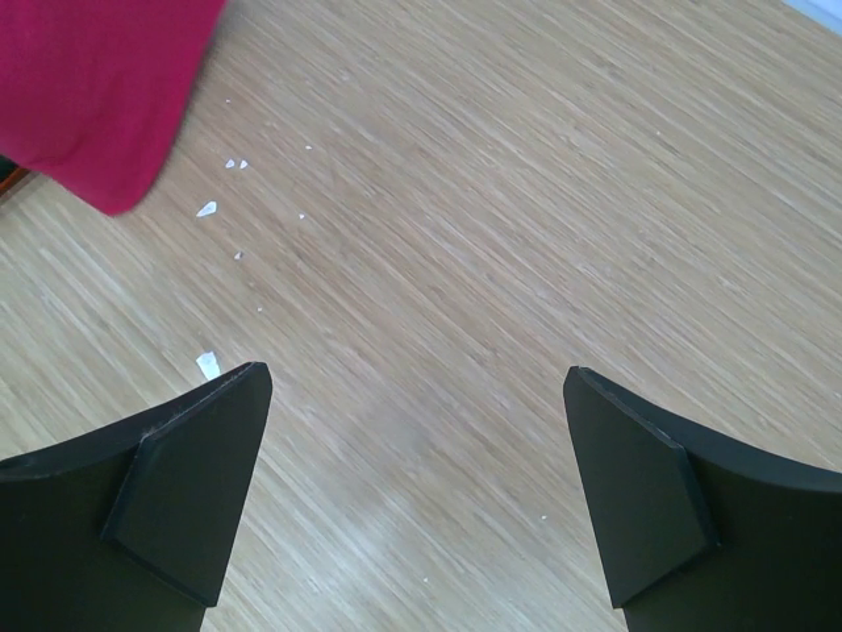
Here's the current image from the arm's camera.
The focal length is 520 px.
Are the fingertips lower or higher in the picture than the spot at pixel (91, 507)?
Higher.
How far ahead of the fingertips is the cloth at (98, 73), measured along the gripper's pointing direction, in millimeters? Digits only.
275
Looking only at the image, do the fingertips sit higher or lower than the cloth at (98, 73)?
Lower.
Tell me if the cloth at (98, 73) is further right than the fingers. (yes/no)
No.
